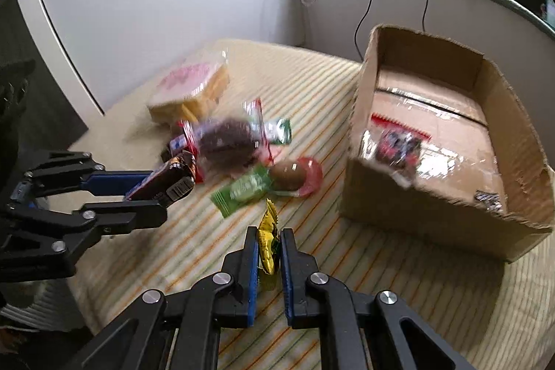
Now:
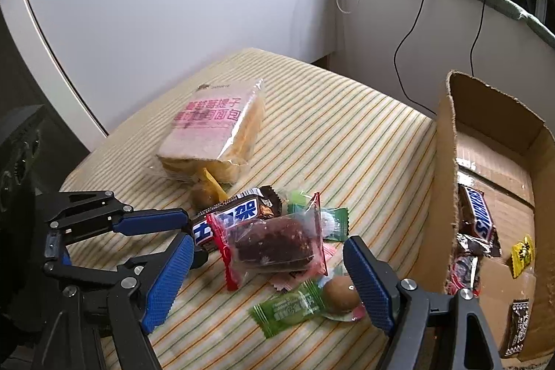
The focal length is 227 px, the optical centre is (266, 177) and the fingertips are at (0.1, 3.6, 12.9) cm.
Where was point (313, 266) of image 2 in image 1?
[263, 159]
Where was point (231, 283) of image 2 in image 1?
[198, 177]
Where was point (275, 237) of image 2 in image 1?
[226, 127]
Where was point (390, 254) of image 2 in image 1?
[329, 150]
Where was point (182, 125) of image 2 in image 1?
[166, 85]
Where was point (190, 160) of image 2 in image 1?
[171, 104]
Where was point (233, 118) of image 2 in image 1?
[204, 74]
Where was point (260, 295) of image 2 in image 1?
[220, 185]
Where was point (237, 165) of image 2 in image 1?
[208, 105]
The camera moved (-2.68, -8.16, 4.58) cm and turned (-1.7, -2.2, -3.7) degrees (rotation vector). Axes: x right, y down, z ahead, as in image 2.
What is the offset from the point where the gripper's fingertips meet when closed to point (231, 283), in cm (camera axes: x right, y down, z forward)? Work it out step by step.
Same point in image 1: (198, 177)
Lens distortion: too large to triangulate
Estimated depth ≈ 14.1 cm
Right of the camera ≈ -2.4 cm
Down from the camera ≈ 7.2 cm
Offset = (right, down, depth) - fingertips = (-2.4, 7.2, 14.1) - (0.1, 3.6, 12.9) = (-2.5, 3.6, 1.2) cm
Would the fingertips close on that exact spot? no
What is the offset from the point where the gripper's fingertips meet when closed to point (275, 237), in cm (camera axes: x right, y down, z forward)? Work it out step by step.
Same point in image 1: (226, 127)
Lens distortion: small
With the camera's turn undone = (226, 127) rotated by (1.7, 2.2, 3.7) degrees = (238, 118)
Shift in y = 118 - 237 = -119 px
Pixels from centre = 118 - 177 = -59 px
Depth = (focal length * move down - pixels from centre * move ahead) / shift = (227 * (-8.16) - (-59) * 4.58) / (-119) = (-1852.32 - (-270.22)) / (-119) = -1582.1 / (-119) = 13.3 cm
Right of the camera = (x - centre x) * depth / focal length = (275 - 266) * 13.3 / 227 = 0.5 cm
Down from the camera = (y - centre y) * depth / focal length = (237 - 177) * 13.3 / 227 = 3.5 cm
Offset = (right, down, depth) - fingertips = (0.5, 3.5, 13.3) - (0.1, 3.6, 12.9) = (0.4, -0.1, 0.4) cm
Would the fingertips close on that exact spot? yes
